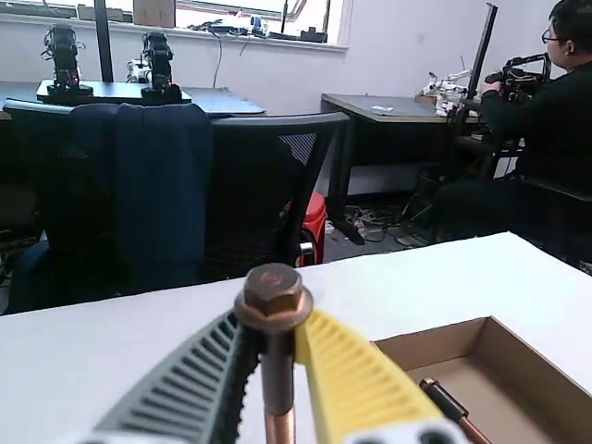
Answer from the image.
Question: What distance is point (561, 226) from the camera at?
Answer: Point (561, 226) sits 59.9 in from the camera.

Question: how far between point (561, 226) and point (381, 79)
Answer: Between point (561, 226) and point (381, 79), the distance is 67.0 in.

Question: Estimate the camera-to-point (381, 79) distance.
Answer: In this image, the depth of point (381, 79) is roughly 112.1 in.

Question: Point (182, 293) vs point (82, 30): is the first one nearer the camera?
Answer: yes

